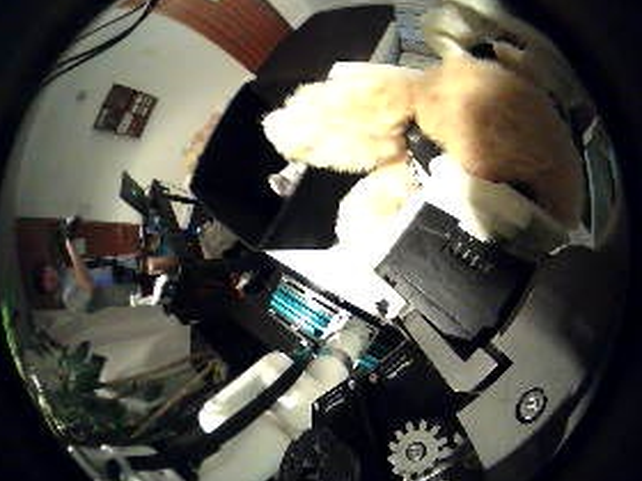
Could you work out the distance between the surface at (306, 264) and the surface at (205, 175) (millimetres)? Answer: 364 mm
which one is more distant the surface at (205, 175) or the surface at (196, 349) Answer: the surface at (196, 349)
So how far away from us is the surface at (306, 264) in this picture (millimetres)? Answer: 517 mm
